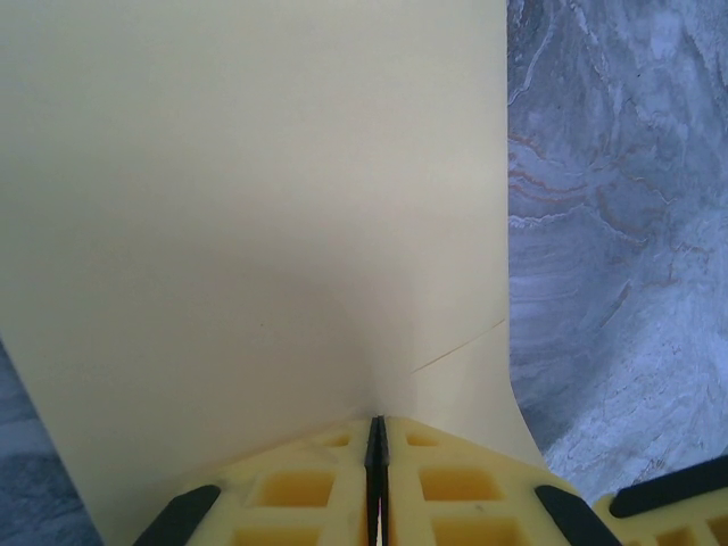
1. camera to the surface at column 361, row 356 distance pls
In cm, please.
Around 8.8 cm.
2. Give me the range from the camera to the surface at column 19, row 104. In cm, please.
About 4.9 cm from the camera.
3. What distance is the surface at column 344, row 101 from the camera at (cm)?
Somewhere near 7.4 cm.
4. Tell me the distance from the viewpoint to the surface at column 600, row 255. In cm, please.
Estimated at 14.7 cm.
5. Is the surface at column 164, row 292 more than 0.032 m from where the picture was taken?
Yes
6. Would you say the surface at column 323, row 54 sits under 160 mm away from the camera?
Yes
